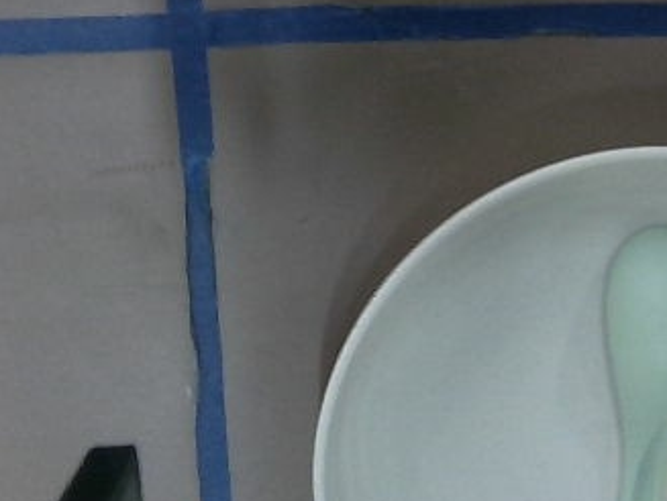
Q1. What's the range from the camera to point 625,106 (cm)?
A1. 28.9

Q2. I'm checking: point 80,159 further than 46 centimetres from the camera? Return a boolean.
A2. false

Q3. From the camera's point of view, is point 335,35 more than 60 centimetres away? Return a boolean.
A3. false

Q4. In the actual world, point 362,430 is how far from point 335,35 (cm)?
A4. 12.0

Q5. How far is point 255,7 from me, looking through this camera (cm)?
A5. 26.9

